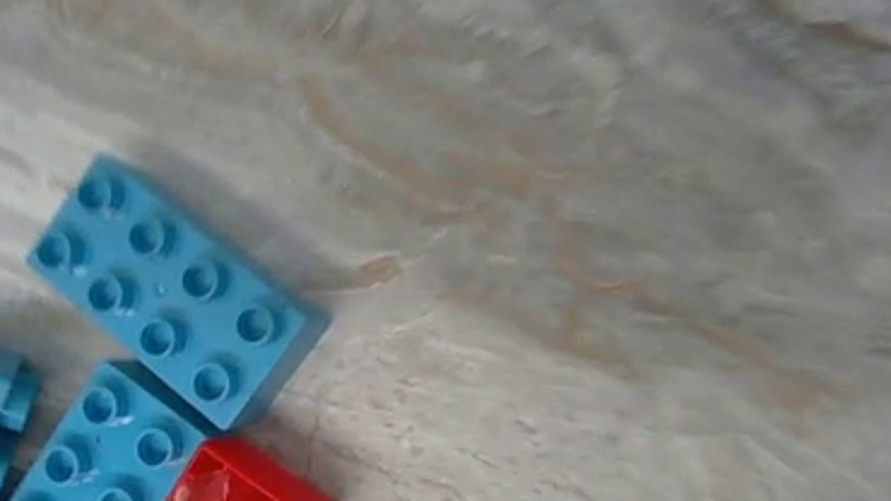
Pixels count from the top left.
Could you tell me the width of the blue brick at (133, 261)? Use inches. 1.2in
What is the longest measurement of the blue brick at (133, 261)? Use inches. 2.6in
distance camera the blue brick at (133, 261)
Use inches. 8.4in
